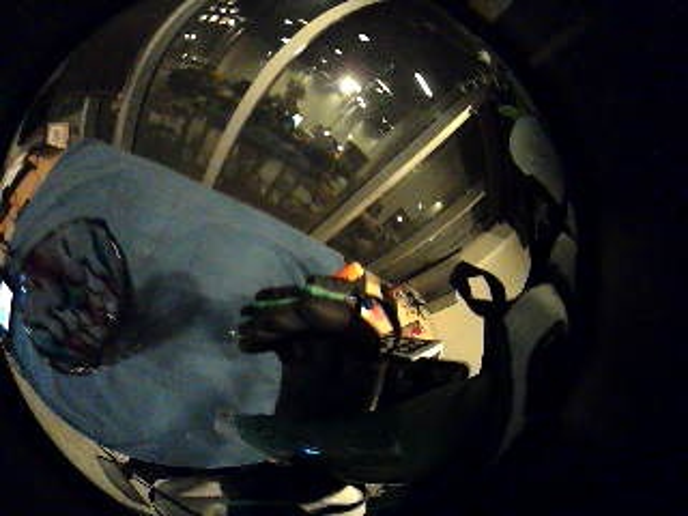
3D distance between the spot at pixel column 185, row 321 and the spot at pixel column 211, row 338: 67 millimeters.
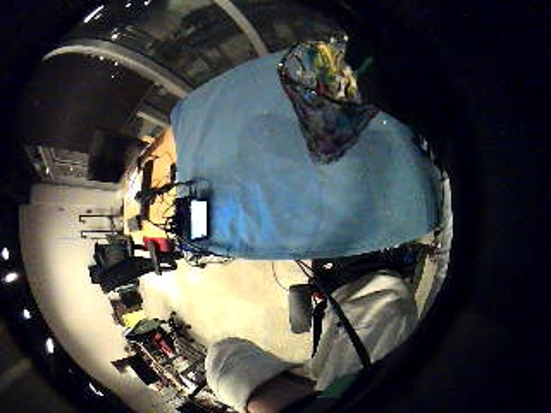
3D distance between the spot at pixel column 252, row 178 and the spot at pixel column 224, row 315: 1739 millimeters.
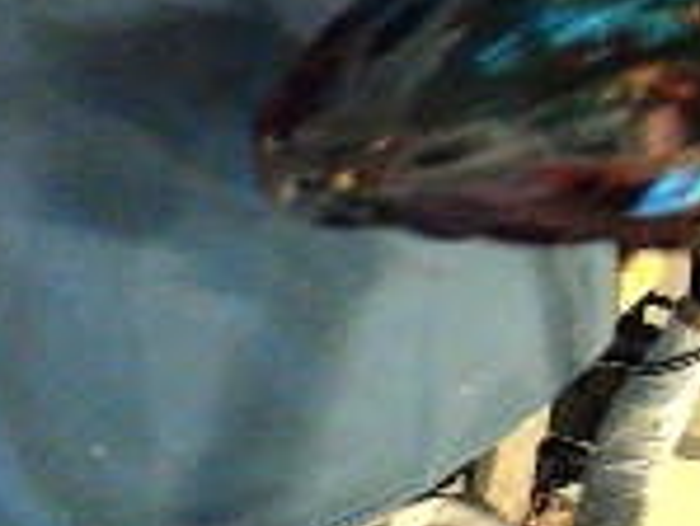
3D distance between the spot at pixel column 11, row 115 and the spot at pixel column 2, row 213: 43 millimeters.
